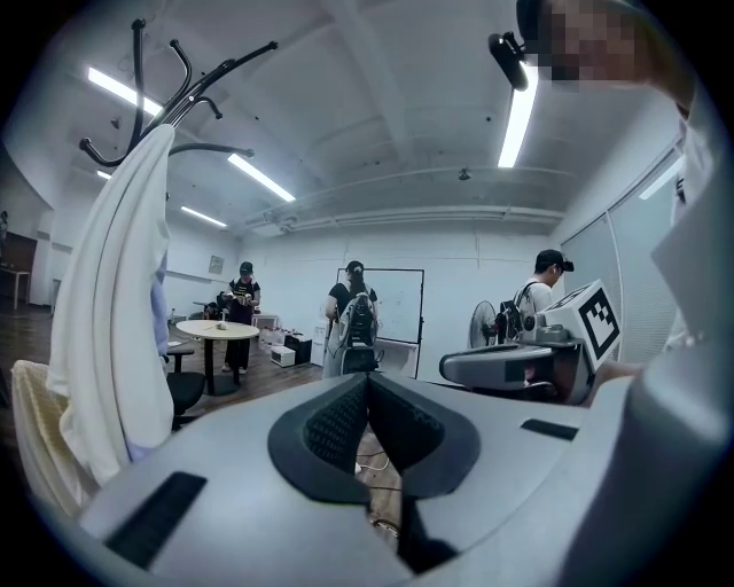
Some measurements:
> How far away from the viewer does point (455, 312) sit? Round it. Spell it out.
Two hundred fifty-seven centimetres.
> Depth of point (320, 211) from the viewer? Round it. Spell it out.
Three hundred seventy-three centimetres.
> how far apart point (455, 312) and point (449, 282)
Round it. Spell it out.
Fifty centimetres.
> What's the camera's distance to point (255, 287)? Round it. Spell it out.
Two hundred thirty-six centimetres.
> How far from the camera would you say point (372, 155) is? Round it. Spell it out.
Two hundred fifty-eight centimetres.
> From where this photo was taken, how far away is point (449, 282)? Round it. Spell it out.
Two hundred seventy centimetres.
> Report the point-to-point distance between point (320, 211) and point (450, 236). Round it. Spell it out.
Two hundred eighty-three centimetres.
